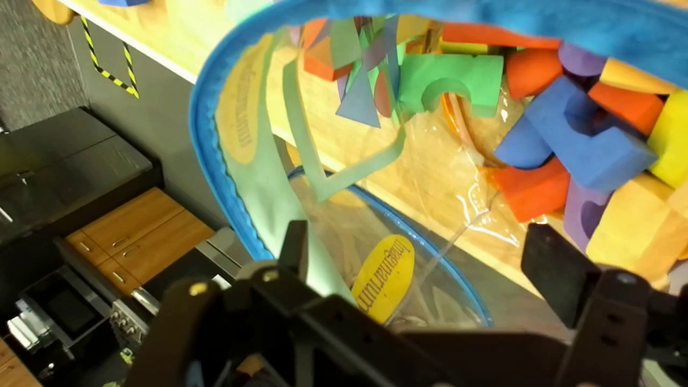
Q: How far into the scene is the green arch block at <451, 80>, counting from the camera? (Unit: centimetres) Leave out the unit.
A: 30
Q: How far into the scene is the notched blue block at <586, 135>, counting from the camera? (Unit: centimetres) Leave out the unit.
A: 26
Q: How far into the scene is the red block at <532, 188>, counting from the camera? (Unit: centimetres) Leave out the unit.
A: 33
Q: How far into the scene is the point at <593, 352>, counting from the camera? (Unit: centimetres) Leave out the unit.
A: 8
